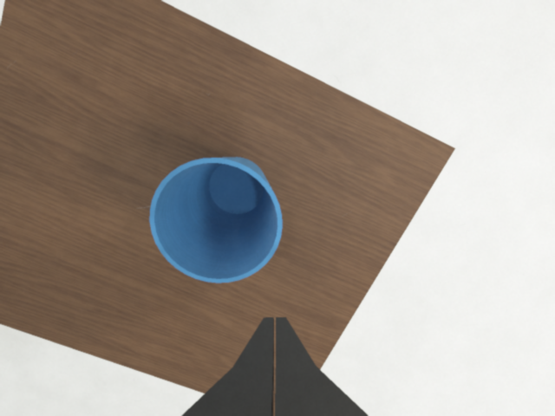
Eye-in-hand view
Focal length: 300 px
| the cup @ <216, 219> distance to camera | 27.9 centimetres. |
| the spot at <294, 116> observed depth | 28.1 centimetres. |
| farther from camera (the spot at <159, 79> vs the spot at <494, 326>) | The spot at <494, 326>. |
| measured depth of the spot at <496, 43> | 26.6 centimetres. |
